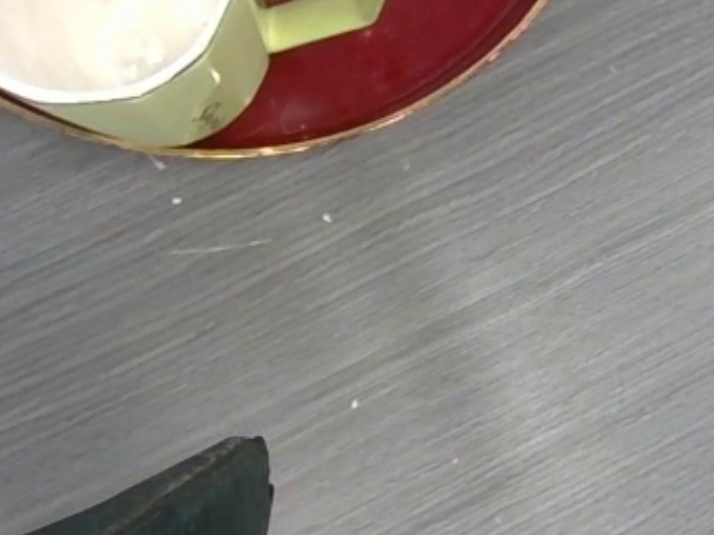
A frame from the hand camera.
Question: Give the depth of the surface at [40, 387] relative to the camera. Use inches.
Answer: 14.4 inches

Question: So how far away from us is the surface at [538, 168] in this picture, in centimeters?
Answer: 36.2 centimeters

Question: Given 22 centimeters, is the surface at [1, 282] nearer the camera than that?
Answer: no

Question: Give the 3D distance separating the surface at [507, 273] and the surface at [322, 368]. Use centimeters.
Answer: 8.2 centimeters

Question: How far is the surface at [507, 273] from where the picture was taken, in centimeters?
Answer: 36.1 centimeters

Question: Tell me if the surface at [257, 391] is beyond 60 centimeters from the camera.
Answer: no

